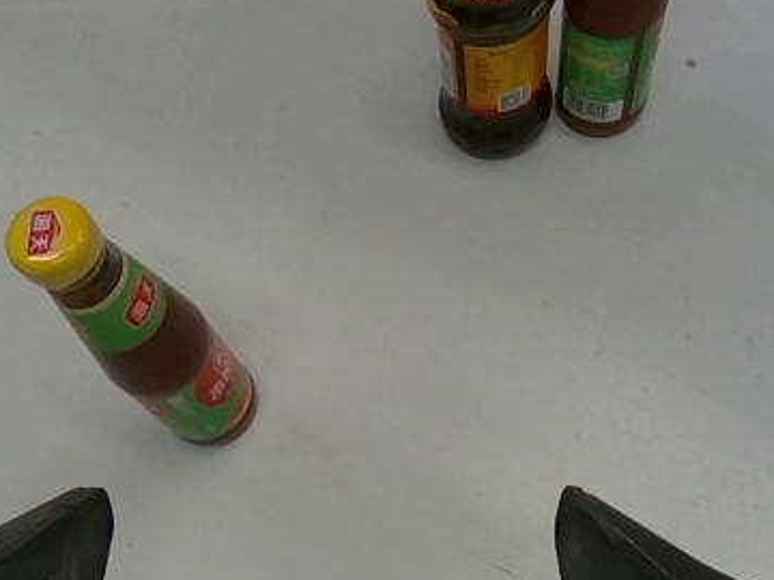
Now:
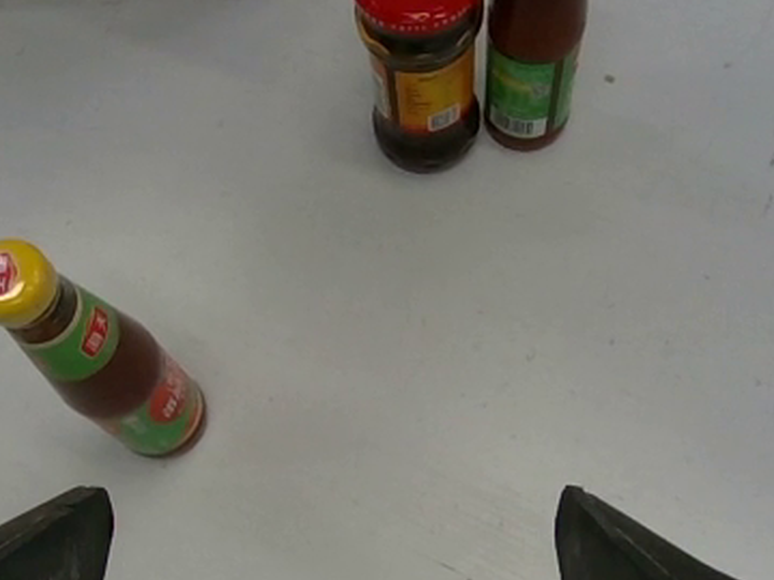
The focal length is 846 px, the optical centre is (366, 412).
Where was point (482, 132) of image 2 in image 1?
[554, 116]
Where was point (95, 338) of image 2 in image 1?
[140, 307]
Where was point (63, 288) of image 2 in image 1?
[108, 252]
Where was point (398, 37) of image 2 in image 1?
[469, 6]
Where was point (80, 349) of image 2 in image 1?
[124, 317]
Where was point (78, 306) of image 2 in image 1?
[123, 272]
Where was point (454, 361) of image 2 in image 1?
[518, 354]
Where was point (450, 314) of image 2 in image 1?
[515, 305]
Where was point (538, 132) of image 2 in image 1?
[614, 116]
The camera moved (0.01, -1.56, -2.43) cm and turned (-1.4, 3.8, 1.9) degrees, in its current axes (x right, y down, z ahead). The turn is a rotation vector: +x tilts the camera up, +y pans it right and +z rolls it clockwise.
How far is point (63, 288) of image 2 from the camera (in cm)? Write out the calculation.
Match in image 1: (108, 252)
Lens distortion: small
Corrected for the turn = (108, 252) rotated by (1.4, -3.8, -1.9) degrees = (38, 236)
Disparity in y = 236 − 288 = -52 px
Pixels from centre = 236 − 412 = -176 px
Depth = (focal length × move down − pixels from centre × move ahead) ÷ disparity = (846 × (-1.56) − (-176) × (-2.43)) ÷ (-52) = (-1319.76 − 427.68) ÷ (-52) = -1747.44 ÷ (-52) = 33.6 cm
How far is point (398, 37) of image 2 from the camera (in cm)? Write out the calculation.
Match in image 1: (469, 6)
Lens distortion: small
Corrected for the turn = (469, 6) rotated by (1.4, -3.8, -1.9) degrees = (399, -20)
Disparity in y = -20 − 37 = -57 px
Pixels from centre = -20 − 412 = -432 px
Depth = (focal length × move down − pixels from centre × move ahead) ÷ disparity = (846 × (-1.56) − (-432) × (-2.43)) ÷ (-57) = (-1319.76 − 1049.76) ÷ (-57) = -2369.52 ÷ (-57) = 41.6 cm
